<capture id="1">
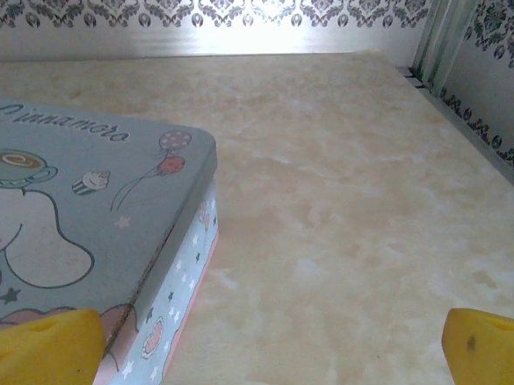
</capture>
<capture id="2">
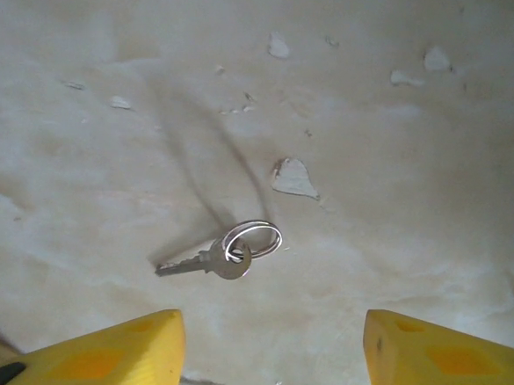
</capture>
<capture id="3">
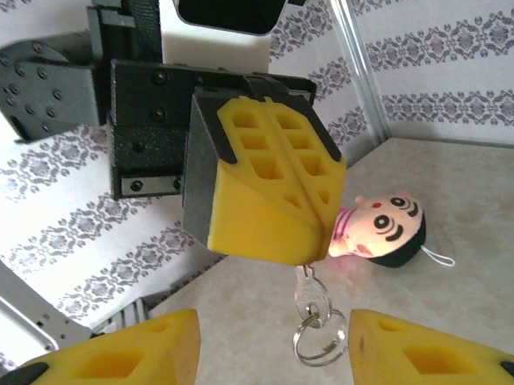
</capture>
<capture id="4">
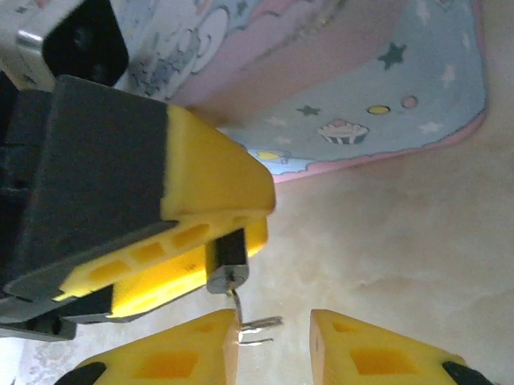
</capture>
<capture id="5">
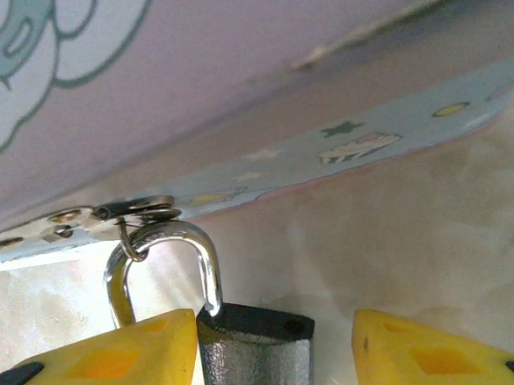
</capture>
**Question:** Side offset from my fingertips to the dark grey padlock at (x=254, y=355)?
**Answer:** The left/right gap between the gripper fingers and the dark grey padlock at (x=254, y=355) measures 0.5 cm left.

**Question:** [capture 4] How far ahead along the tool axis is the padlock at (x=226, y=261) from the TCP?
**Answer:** Looking down the gripper's axis, the fingertips are behind the padlock at (x=226, y=261) by 2.2 cm.

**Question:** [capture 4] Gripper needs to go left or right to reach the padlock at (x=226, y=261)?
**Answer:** Aligning the TCP with the padlock at (x=226, y=261) requires a shift to the left.

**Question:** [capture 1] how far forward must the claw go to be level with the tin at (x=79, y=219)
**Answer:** Counting only the direction the gripper points, the tin at (x=79, y=219) is ahead of the jaw tips by 4.8 cm.

